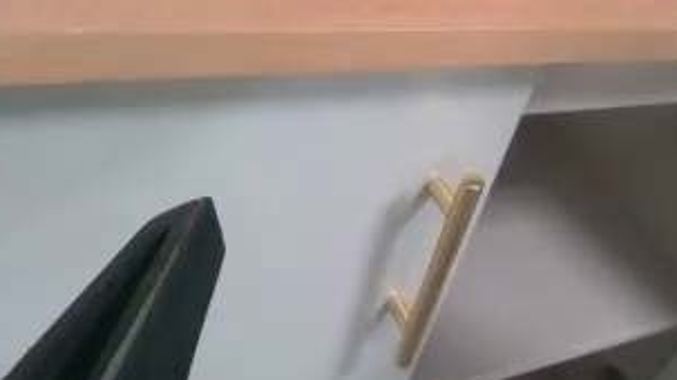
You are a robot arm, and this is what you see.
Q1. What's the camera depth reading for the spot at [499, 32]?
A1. 27.5 centimetres

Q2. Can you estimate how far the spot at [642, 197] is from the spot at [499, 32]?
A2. 52.1 centimetres

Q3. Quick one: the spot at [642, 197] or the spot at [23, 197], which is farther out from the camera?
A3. the spot at [642, 197]

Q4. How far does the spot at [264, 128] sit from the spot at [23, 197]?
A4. 9.0 centimetres

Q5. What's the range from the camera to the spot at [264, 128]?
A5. 29.4 centimetres

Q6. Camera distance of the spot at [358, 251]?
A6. 37.3 centimetres

